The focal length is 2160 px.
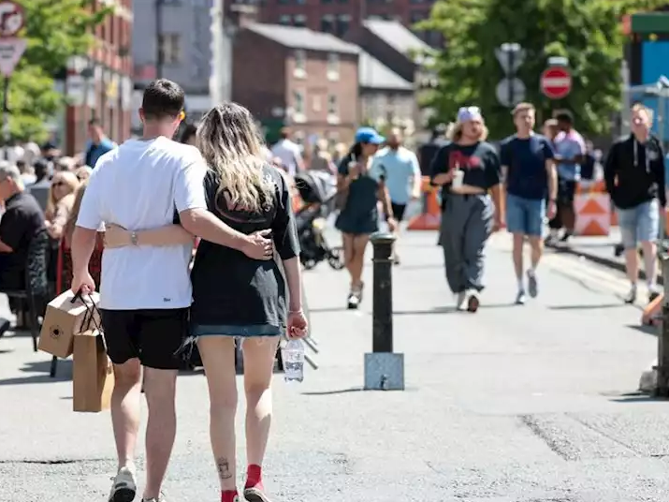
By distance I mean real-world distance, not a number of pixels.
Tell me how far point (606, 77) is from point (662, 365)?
155ft

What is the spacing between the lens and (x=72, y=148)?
77.4 metres

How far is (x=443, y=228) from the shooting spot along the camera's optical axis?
19.5 meters

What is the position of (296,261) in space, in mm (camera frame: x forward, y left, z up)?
(8205, 145, -41)

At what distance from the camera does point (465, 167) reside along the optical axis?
62.5ft

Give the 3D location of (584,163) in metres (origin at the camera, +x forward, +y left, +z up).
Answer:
(31.70, -3.64, 1.28)

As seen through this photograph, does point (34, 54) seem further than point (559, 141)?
Yes

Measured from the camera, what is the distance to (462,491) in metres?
8.75

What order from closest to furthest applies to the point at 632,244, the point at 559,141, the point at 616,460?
the point at 616,460, the point at 632,244, the point at 559,141

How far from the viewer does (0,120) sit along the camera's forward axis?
5118 cm

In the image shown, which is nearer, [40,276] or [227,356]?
[227,356]

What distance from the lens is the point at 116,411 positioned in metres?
8.20

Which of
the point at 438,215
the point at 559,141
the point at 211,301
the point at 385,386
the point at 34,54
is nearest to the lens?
the point at 211,301

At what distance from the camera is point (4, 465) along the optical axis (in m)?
9.69

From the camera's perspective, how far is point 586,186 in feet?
112

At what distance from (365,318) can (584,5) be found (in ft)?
130

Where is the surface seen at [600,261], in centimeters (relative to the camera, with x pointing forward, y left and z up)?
(2736, -334, -13)

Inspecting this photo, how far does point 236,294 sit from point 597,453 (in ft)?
8.26

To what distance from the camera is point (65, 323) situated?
330 inches

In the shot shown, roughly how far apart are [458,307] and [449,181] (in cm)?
127

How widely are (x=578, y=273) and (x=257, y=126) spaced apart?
661 inches

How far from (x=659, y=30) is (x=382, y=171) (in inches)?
352

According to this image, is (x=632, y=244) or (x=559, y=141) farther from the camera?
(x=559, y=141)
